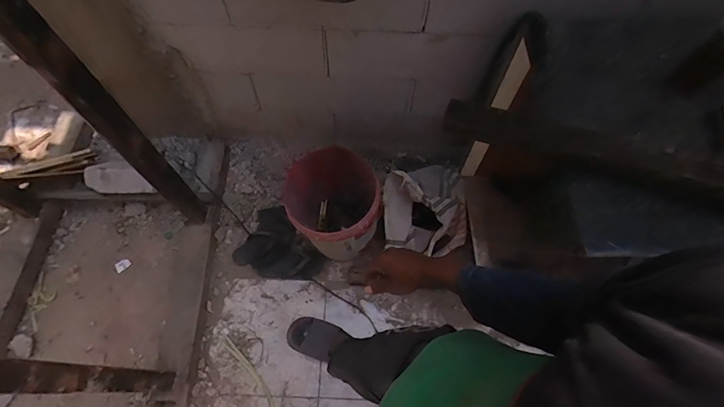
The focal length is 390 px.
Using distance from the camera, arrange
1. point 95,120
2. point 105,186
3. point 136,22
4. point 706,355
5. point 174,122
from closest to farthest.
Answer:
point 706,355, point 95,120, point 136,22, point 105,186, point 174,122

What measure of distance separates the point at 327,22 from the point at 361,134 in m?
0.58

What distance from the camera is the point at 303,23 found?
124.8 cm

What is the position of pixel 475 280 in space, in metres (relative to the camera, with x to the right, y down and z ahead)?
(0.159, 0.108, 0.542)

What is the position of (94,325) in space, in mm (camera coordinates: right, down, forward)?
(-1003, 457, 1450)

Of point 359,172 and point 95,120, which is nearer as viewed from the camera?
point 95,120

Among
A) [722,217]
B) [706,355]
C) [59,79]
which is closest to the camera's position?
[706,355]

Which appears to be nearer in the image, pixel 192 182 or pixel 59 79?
pixel 59 79

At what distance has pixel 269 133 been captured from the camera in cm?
170.4

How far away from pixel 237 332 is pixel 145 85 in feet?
3.25

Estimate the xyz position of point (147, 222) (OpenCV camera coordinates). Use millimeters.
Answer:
(-875, 77, 1582)

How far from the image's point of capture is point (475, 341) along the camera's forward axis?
58.6cm

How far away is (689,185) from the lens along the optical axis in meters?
0.69

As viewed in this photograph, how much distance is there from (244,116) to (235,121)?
5.4 centimetres

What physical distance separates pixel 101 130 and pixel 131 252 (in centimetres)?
74.7

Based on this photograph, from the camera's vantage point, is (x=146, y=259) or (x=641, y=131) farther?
(x=146, y=259)

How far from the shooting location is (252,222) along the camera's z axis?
1558mm

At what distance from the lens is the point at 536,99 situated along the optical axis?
2.521ft

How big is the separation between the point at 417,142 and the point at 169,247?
3.649 feet

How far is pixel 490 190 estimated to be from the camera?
1.48m

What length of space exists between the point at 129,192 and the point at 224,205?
0.35m

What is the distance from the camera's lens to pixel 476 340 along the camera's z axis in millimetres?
588

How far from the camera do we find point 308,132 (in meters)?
1.71
